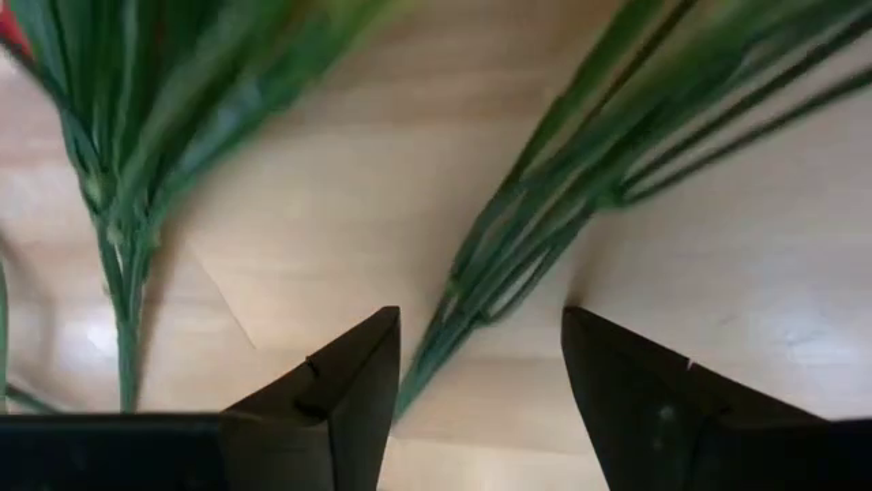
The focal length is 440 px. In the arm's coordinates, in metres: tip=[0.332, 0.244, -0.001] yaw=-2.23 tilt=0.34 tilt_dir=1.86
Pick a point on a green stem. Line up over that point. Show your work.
Green stem: at (450, 334)
Spot straight below the gripper: (480, 320)
Gap right in the picture ~ -0.008 m
Gap up in the picture ~ -0.005 m
Picture right, in the arm's axes = (cos(yaw), sin(yaw)) = (cos(-2.23), sin(-2.23)) = (-0.612, -0.790)
Picture up, in the arm's axes = (-sin(yaw), cos(yaw)) = (0.790, -0.612)
Move = gap right * picture right + gap up * picture up = -0.008 * (-0.612, -0.790) + (-0.005) * (0.790, -0.612) = (0.001, 0.009) m
Goal = tip + move = (0.332, 0.244) + (0.001, 0.009) = (0.333, 0.253) m
Length of the move = sqrt(0.001**2 + 0.009**2) = 0.009 m
Lined up before moving (within 0.02 m)? 0.009 < 0.02, so yes
